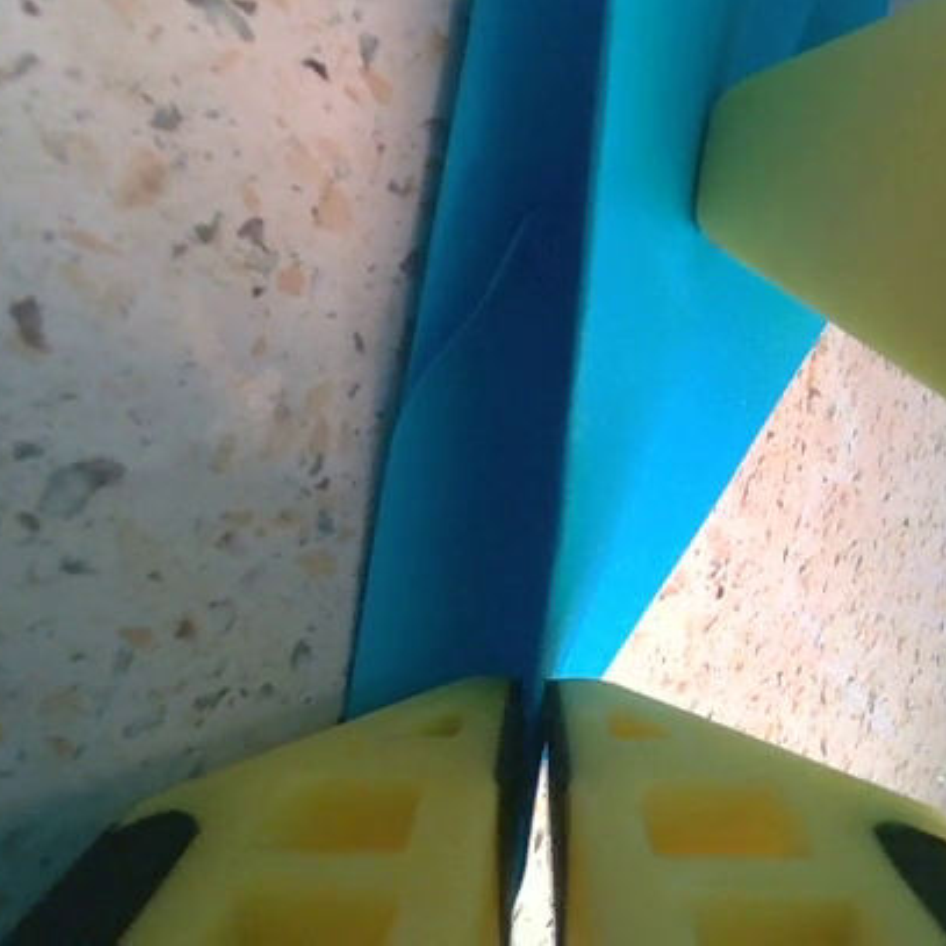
Prompt: What planar nudge makes the fingers point straight at the blue paper sheet at (603, 363), in cm? Use signs: + is right and down.
Response: 0.7, -3.2

Prompt: how far do I still have to push forward to be even with the blue paper sheet at (603, 363)
Give it in cm.
Response: 1.8

